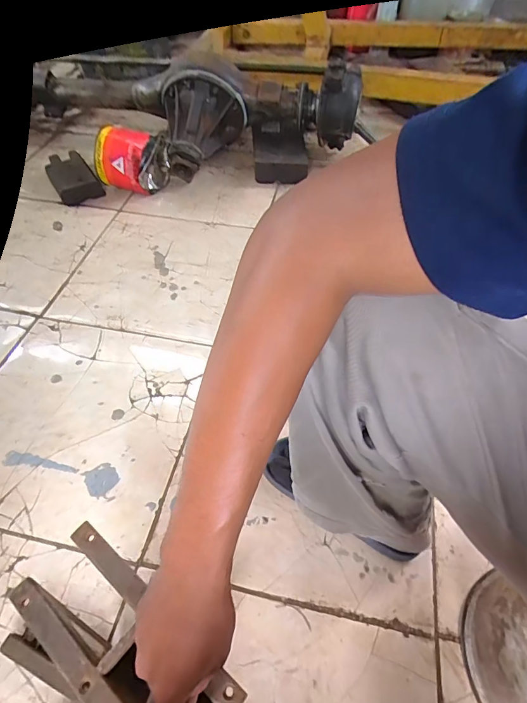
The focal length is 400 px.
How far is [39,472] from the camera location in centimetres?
64.5

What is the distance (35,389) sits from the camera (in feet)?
2.41

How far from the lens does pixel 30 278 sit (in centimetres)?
90.8

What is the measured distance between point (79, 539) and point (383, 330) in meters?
0.43

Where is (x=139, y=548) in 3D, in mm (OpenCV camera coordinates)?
(-177, 281, 577)

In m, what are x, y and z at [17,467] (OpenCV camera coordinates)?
(-0.395, 0.185, 0.649)

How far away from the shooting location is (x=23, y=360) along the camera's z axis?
0.77 m

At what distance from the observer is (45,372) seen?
2.473 feet

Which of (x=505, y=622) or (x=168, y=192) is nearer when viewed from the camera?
(x=505, y=622)

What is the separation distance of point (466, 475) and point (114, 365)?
648 mm

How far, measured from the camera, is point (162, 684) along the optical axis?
274 mm

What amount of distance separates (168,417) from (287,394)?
19.89 inches

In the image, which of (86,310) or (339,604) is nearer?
(339,604)

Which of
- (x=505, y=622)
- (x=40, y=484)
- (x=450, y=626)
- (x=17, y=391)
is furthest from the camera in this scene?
(x=17, y=391)

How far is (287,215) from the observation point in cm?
21.6

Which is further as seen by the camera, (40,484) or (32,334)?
(32,334)

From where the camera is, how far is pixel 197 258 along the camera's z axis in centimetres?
94.9

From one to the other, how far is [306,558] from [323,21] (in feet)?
4.51

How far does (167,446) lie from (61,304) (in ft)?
1.39

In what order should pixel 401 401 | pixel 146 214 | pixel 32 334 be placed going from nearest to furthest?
pixel 401 401
pixel 32 334
pixel 146 214

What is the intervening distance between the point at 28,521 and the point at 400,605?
54.0 centimetres

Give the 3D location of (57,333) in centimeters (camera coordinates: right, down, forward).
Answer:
(-41.5, -3.6, 81.6)

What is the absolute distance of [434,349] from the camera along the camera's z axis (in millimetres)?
247
